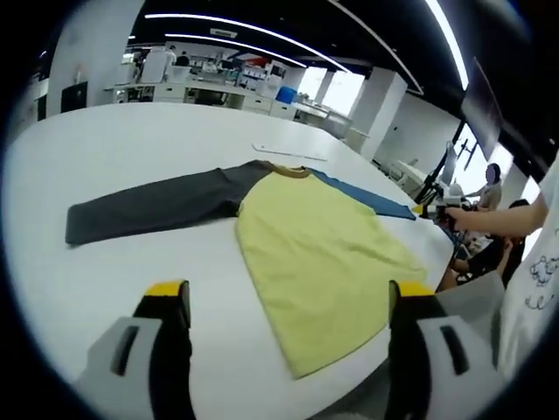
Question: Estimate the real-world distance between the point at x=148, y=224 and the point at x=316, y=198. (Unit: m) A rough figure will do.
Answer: 0.34 m

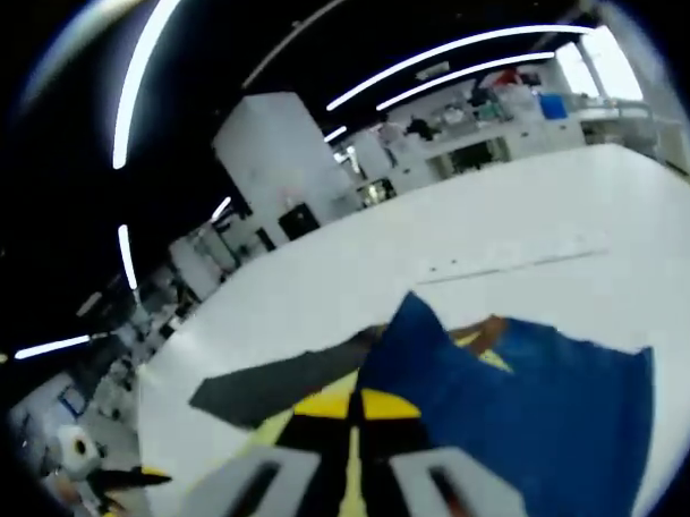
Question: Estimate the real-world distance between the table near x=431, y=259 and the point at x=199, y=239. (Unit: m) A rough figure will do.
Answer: 6.29 m

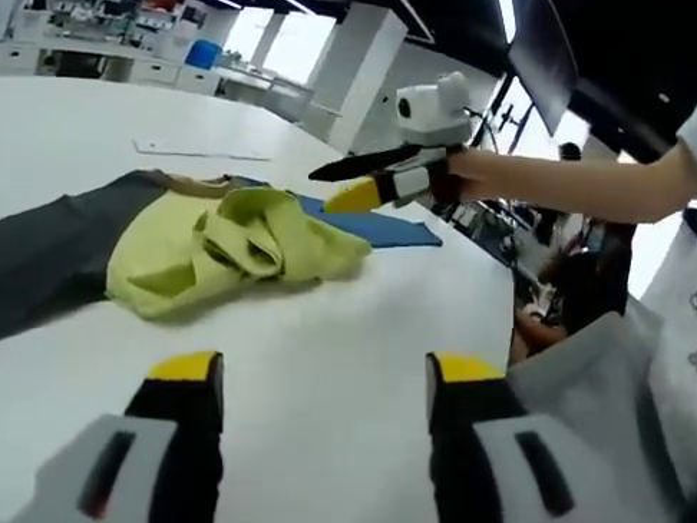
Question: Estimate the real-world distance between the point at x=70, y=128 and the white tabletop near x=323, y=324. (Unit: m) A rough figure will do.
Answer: 0.50 m

